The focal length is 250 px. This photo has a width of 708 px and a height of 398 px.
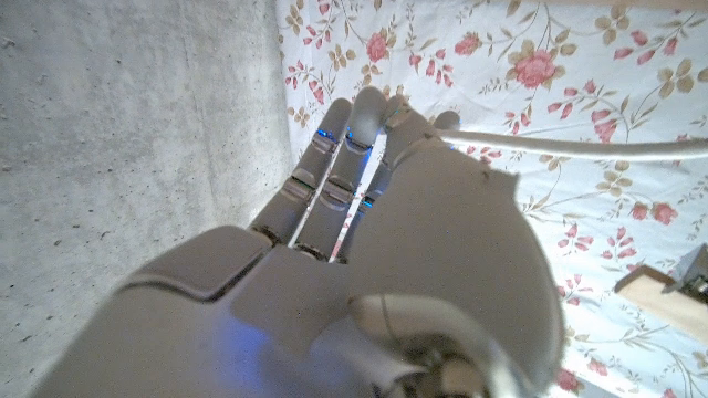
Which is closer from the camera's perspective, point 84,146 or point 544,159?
point 84,146

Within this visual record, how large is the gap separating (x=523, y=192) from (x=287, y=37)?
0.643 m

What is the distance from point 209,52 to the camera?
533 mm

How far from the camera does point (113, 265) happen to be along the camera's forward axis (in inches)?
18.18

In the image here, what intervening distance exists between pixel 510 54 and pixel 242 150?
66.0 centimetres

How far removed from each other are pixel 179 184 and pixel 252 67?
0.332 meters

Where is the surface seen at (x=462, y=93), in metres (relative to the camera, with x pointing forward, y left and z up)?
(0.507, -0.215, 0.217)

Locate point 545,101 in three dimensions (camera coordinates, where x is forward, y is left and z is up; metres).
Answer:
(0.457, -0.348, 0.183)

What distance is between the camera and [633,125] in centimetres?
42.1

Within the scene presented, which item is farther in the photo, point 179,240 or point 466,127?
point 179,240

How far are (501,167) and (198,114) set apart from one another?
0.673 meters

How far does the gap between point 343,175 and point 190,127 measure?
1.849 ft

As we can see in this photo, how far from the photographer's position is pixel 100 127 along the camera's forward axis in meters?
0.397

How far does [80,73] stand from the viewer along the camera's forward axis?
0.361 metres

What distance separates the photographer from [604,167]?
1.502 ft

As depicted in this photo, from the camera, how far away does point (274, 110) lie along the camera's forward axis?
0.774m

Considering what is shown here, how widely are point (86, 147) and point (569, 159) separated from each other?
84.0cm

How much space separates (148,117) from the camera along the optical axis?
0.457m

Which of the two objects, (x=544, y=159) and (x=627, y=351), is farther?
(x=627, y=351)

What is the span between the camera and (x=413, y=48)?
1.670 feet

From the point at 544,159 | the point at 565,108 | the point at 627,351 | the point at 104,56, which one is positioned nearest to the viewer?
the point at 104,56

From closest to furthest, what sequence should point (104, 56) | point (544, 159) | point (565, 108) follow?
point (104, 56) → point (565, 108) → point (544, 159)

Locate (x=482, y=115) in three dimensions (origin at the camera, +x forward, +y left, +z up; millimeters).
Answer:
(507, -256, 175)
